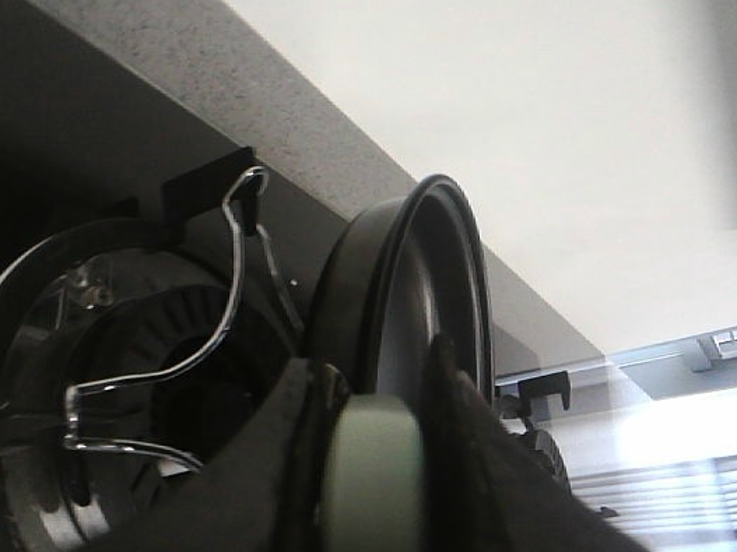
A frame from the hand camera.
What's the distance from my viewpoint to the surface at 575,317?
105.2 centimetres
What's the distance from my viewpoint to the surface at 34,278?
23.8 centimetres
What's the distance from my viewpoint to the surface at 106,280?
26.6 centimetres
What's the distance from my viewpoint to the surface at 729,92?
54.5 centimetres
What's the distance from my viewpoint to the surface at 418,53?
47.9 centimetres
What's the distance from my viewpoint to the surface at 379,391?
22.3 centimetres
Tell me if the surface at 313,37 is nearer to the camera than 110 centimetres. Return a boolean.
True
